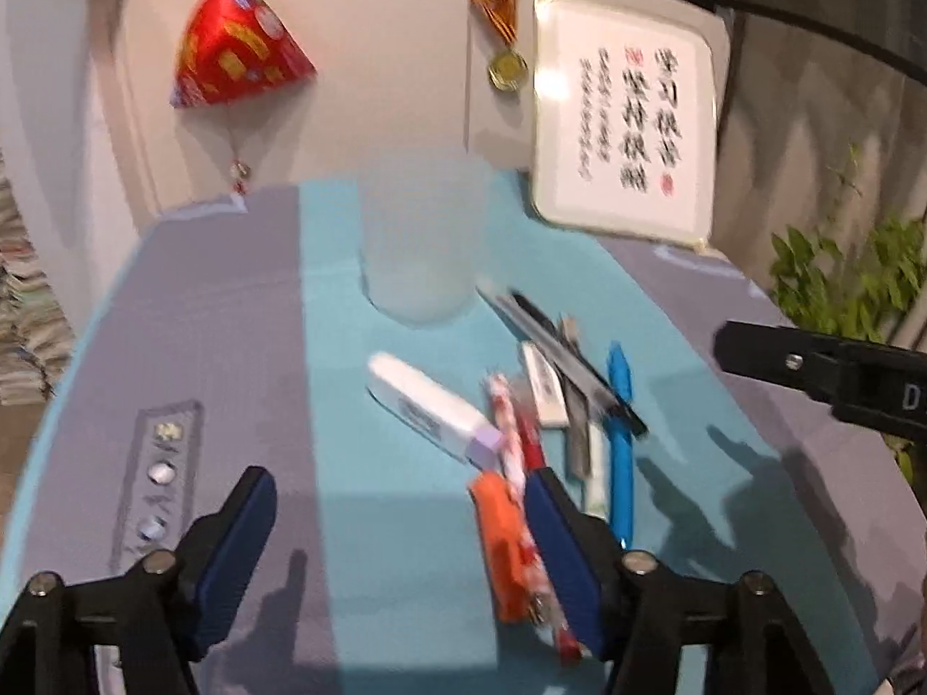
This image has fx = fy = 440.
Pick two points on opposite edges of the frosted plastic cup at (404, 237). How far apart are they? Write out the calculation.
Actual size ≈ 7.3 cm
Edge pixels: (362, 237), (483, 237)
Size in the image = 483 - 362 = 121 px
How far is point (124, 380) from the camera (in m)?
0.238
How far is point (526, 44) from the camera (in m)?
0.528
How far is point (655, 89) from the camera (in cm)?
31.3
